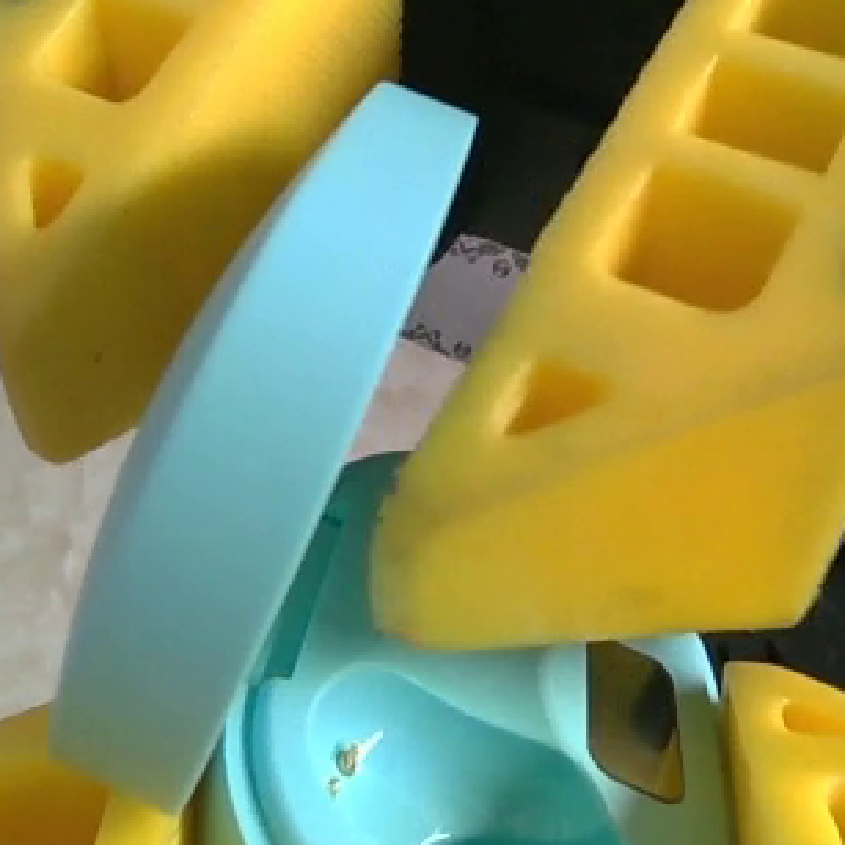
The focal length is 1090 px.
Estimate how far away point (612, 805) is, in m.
0.077
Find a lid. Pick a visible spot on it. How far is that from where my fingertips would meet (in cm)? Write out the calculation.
Where the fingertips would meet: at (478, 723), depth ≈ 9.4 cm
Lid: at (262, 394), depth ≈ 6.1 cm
Ahead = object depth - fingertip depth = 6.1 - 9.4 = -3.3 cm
Right of the fingertips ≈ -1.2 cm
Down from the fingertips ≈ -3.0 cm
Straight-line distance = √(ahead² + right² + down²) = √((-3.3)² + (-1.2)² + (-3.0)²) = 4.6 cm
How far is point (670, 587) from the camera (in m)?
0.077
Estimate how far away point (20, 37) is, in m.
0.090
